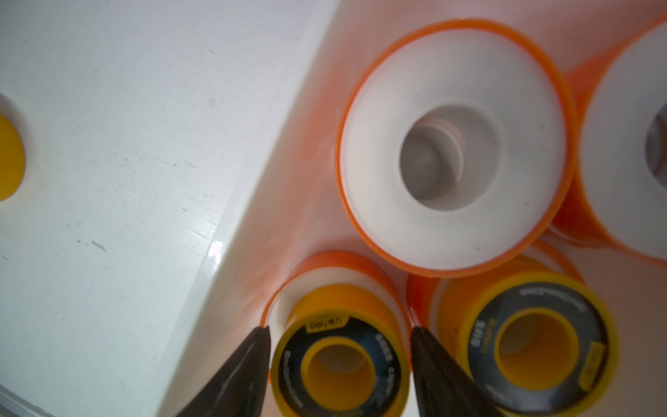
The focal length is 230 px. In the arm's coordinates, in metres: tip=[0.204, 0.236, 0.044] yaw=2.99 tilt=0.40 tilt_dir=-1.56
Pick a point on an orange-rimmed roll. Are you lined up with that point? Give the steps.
Orange-rimmed roll: at (612, 210)
Spot straight below the gripper: (337, 340)
Gap right in the picture: about 0.086 m
Gap up in the picture: about 0.053 m
Picture right, in the arm's axes = (cos(yaw), sin(yaw)) = (cos(2.99), sin(2.99)) = (-0.989, 0.151)
Picture up, in the arm's axes = (-sin(yaw), cos(yaw)) = (-0.151, -0.989)
Move = gap right * picture right + gap up * picture up = 0.086 * (-0.989, 0.151) + 0.053 * (-0.151, -0.989) = (-0.093, -0.039) m
New position = tip + move = (0.204, 0.236) + (-0.093, -0.039) = (0.111, 0.197) m
Distance to move = sqrt((-0.093)^2 + (-0.039)^2) = 0.101 m
Lined up (within 0.02 m)? 0.101 >= 0.02, so no
